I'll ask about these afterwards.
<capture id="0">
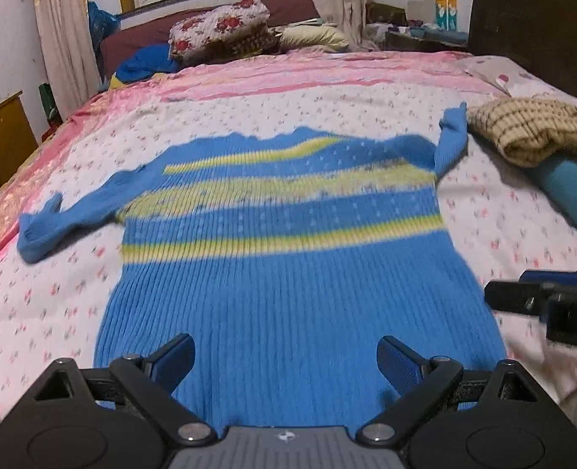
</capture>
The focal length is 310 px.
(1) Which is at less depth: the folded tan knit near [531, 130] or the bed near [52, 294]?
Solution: the bed
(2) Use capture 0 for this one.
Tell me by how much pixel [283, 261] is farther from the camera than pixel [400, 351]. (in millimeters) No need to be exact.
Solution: 172 mm
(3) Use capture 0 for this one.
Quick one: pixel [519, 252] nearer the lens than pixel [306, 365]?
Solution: no
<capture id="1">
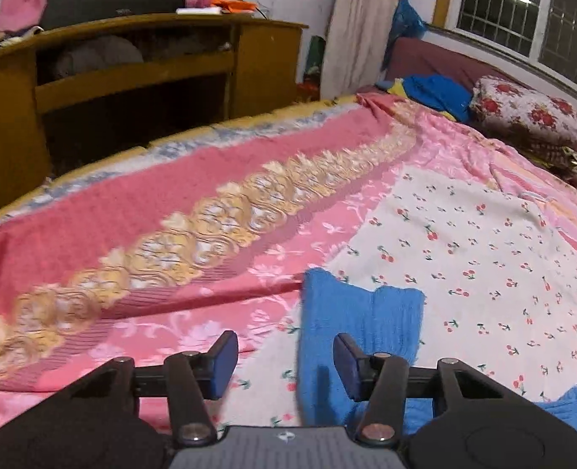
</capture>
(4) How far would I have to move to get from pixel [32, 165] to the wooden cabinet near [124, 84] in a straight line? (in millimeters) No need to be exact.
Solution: 308 mm
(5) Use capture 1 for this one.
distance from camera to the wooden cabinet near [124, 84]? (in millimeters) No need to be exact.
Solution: 663 mm
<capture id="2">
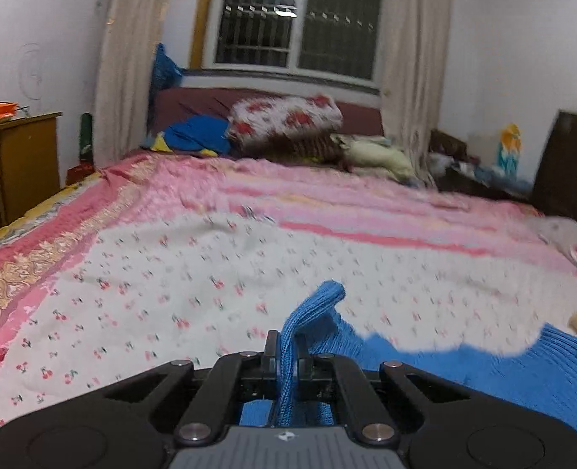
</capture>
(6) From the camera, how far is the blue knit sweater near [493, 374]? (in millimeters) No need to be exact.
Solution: 265 mm
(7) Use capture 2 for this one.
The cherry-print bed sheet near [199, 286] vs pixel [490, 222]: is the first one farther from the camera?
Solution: no
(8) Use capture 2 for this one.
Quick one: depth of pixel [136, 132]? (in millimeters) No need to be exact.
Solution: 1927 mm
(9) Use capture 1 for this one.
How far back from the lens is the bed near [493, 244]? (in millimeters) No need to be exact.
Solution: 319 mm
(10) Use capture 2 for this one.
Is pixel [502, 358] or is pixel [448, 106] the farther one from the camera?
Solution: pixel [448, 106]
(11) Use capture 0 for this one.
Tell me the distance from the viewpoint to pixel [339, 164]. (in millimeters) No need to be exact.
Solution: 384 mm
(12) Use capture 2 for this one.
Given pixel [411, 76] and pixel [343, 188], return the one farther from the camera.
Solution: pixel [411, 76]
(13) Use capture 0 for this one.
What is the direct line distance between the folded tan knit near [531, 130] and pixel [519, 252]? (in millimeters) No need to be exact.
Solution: 191 mm
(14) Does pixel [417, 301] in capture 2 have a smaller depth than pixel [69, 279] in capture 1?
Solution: no
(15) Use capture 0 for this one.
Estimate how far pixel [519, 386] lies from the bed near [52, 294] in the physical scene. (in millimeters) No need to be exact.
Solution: 398 mm
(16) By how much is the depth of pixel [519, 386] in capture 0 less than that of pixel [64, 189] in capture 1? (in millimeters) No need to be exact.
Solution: 251 mm
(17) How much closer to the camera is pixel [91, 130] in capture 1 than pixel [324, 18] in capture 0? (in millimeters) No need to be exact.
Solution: 1182 mm
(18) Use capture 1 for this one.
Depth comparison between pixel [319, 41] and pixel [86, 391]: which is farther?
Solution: pixel [319, 41]
